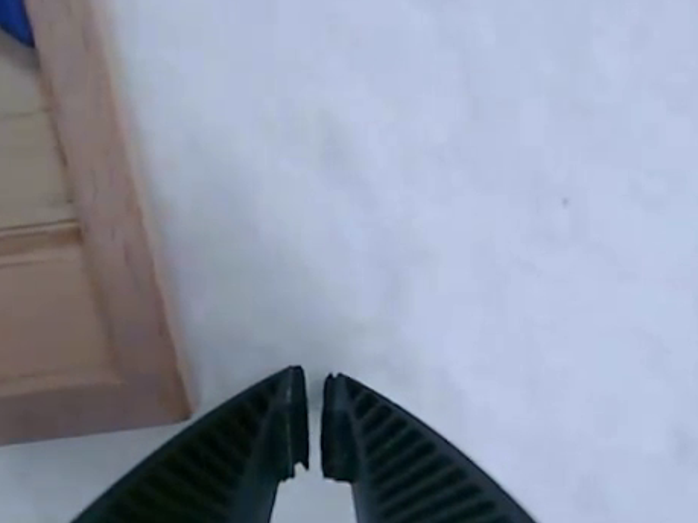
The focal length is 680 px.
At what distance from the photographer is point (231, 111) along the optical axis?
0.367 feet

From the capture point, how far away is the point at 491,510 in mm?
92

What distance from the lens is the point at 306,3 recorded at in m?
0.107

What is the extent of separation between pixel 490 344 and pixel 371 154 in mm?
40

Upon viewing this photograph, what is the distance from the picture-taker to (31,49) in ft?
0.350

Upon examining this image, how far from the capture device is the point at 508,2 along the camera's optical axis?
4.22 inches

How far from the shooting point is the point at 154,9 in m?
0.107

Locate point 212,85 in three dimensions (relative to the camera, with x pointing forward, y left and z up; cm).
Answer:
(11.1, 2.2, 2.8)

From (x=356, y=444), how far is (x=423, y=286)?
30 mm

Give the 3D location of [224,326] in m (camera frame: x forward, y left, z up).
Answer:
(0.122, 0.022, -0.012)

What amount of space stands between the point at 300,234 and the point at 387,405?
0.033m

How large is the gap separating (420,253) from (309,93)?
0.106ft

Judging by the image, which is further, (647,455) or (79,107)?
(647,455)

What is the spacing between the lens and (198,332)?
122 millimetres

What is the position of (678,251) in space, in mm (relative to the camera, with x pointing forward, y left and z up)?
(119, -56, 2)

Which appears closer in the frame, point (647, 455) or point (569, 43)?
point (569, 43)

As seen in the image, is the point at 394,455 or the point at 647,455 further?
the point at 647,455

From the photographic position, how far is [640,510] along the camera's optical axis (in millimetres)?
133

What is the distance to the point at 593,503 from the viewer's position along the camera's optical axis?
0.133 m

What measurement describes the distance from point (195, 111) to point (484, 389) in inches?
2.78
